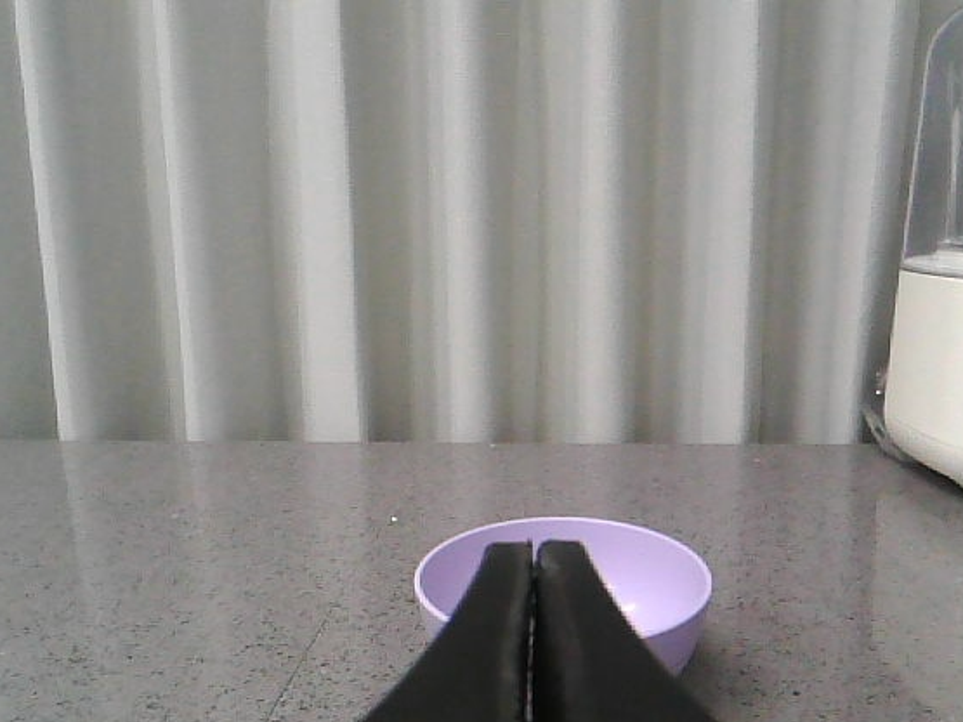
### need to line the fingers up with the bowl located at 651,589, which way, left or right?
Right.

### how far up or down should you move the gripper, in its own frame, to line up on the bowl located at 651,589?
17.5 centimetres down.

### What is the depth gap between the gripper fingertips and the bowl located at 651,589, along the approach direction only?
Roughly 25.9 centimetres.

